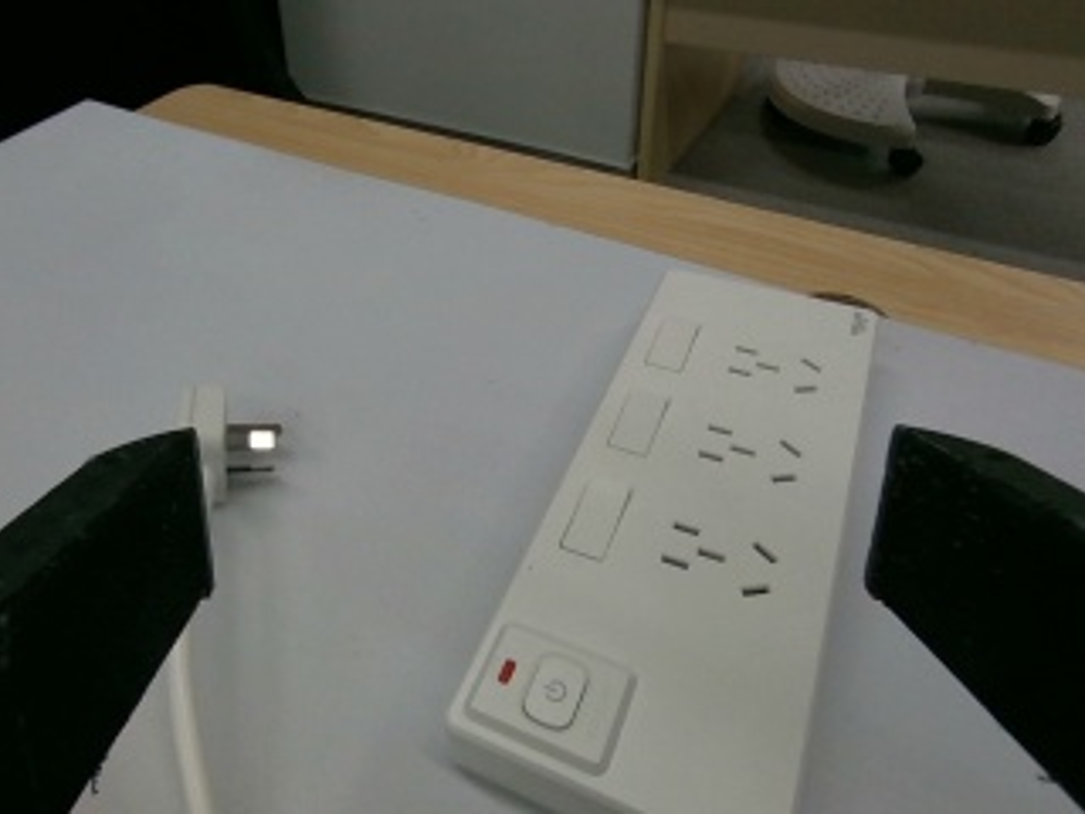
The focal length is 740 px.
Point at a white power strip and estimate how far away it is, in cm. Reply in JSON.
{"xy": [632, 703], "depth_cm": 18.8}
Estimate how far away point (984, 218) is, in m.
1.462
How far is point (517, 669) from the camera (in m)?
0.196
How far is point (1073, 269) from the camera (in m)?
1.332
